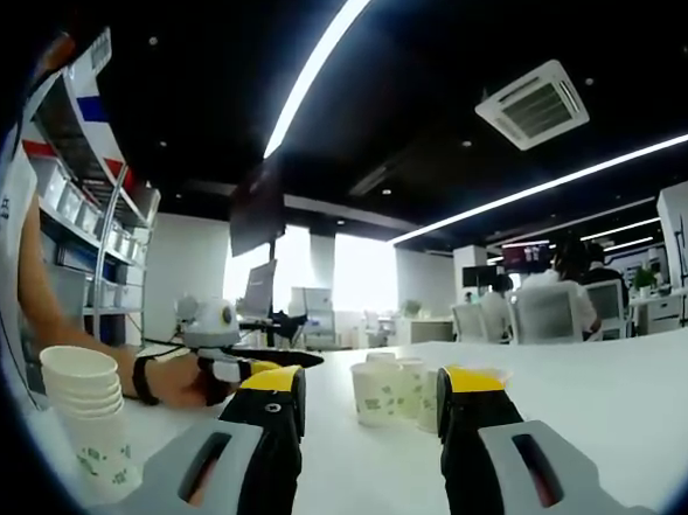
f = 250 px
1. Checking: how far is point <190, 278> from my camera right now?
~163.9 inches.
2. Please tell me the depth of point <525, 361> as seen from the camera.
~19.3 inches.
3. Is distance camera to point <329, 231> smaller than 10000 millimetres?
Yep.
